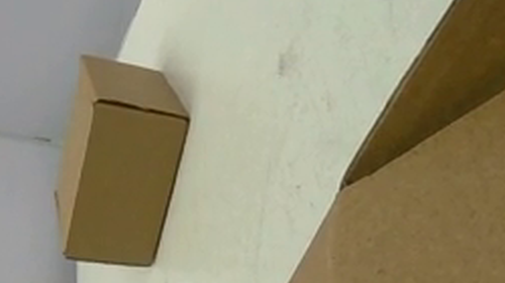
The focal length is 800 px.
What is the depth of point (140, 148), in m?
0.486
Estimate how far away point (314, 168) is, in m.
0.313
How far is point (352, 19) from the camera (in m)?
0.293
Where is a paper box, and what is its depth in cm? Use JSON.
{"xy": [124, 140], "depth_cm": 48.2}
